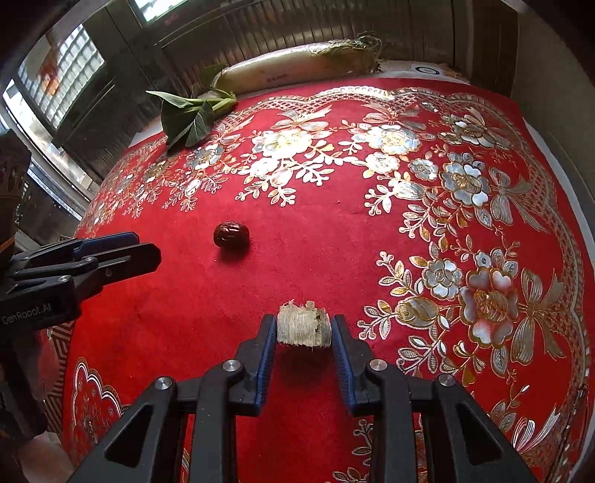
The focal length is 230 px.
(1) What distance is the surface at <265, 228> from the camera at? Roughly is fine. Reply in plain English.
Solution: Roughly 175 millimeters.
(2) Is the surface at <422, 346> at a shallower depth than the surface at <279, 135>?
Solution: Yep.
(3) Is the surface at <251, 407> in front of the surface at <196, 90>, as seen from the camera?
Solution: Yep.
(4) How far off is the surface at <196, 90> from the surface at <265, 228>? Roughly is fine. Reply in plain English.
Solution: My estimate is 597 millimeters.
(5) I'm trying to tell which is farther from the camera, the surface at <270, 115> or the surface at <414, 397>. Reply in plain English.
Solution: That's the surface at <270, 115>.
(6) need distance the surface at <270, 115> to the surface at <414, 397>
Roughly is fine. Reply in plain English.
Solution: About 320 millimeters.
